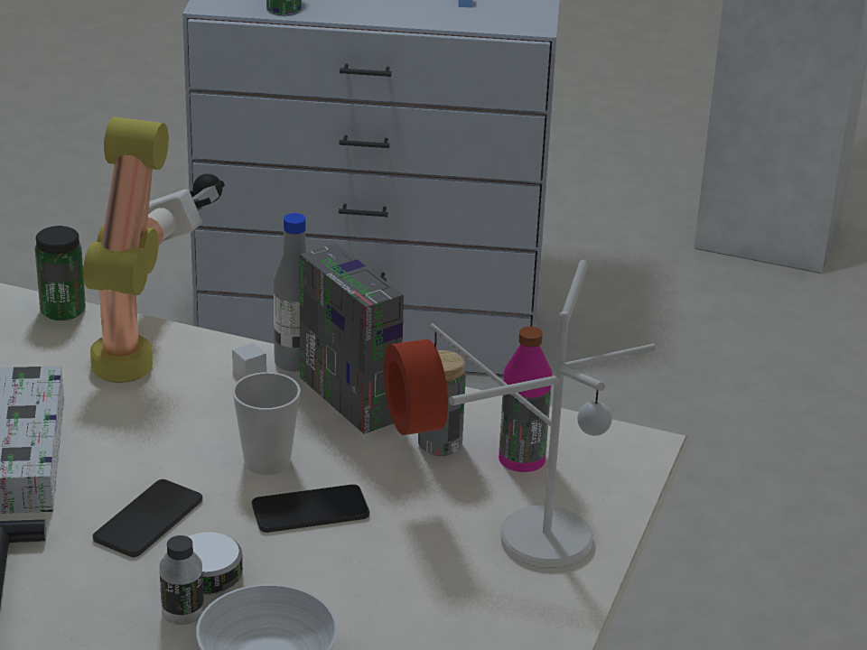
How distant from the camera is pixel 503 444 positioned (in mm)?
2554

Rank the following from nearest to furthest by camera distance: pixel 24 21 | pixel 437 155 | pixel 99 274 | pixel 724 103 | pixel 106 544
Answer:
pixel 106 544
pixel 99 274
pixel 437 155
pixel 724 103
pixel 24 21

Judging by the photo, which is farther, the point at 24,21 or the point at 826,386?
the point at 24,21

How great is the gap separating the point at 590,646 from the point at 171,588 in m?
0.493

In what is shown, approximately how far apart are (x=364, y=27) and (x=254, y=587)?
1.975 meters

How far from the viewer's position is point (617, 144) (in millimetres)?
5464

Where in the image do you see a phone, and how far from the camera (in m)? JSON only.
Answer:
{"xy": [147, 517], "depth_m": 2.433}

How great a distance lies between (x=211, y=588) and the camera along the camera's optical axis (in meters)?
2.313

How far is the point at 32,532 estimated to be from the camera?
2.382 metres

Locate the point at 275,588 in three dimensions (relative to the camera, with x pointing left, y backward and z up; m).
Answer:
(0.186, -2.266, -0.308)

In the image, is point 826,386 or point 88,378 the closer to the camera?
point 88,378

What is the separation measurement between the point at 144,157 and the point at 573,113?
3.123 m

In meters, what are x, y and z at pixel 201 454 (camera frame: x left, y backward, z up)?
(0.307, -2.568, -0.172)

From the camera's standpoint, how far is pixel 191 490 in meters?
2.485

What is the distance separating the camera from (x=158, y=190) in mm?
5134

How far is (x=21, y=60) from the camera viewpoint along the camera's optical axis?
5.819 m

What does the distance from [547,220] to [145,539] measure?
2800mm

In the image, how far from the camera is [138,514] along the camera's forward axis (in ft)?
8.002

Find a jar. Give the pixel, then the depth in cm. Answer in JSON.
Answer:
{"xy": [60, 273], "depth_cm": 279.6}
